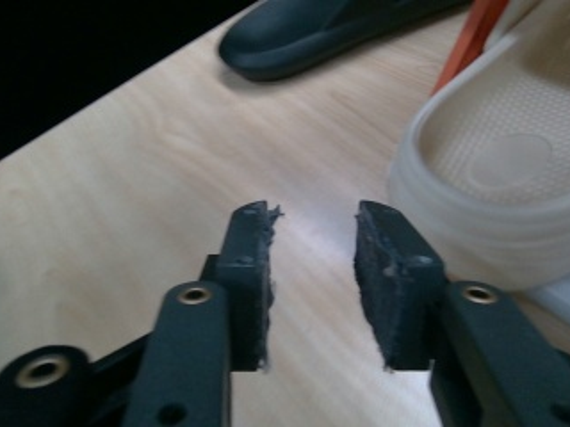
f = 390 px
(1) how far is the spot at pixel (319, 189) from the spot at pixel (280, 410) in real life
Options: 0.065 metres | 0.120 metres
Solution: 0.120 metres
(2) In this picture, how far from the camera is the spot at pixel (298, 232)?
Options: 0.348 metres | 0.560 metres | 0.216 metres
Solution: 0.216 metres
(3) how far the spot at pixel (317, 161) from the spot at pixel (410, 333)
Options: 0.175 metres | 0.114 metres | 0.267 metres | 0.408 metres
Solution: 0.175 metres
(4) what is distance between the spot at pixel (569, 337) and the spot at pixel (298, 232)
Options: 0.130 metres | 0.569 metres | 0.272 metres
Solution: 0.130 metres
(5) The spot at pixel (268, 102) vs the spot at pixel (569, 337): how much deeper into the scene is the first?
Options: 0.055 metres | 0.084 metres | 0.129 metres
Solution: 0.129 metres
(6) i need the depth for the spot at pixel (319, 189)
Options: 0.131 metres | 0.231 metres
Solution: 0.231 metres
